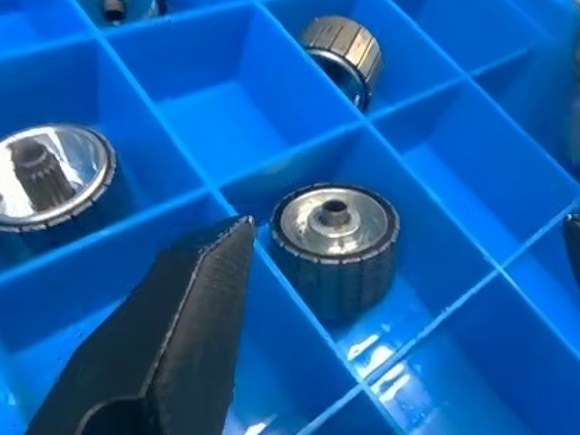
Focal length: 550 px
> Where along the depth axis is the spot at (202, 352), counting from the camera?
approx. 7.8 cm
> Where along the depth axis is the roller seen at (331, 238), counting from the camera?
approx. 14.9 cm
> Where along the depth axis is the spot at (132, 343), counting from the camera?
approx. 6.8 cm
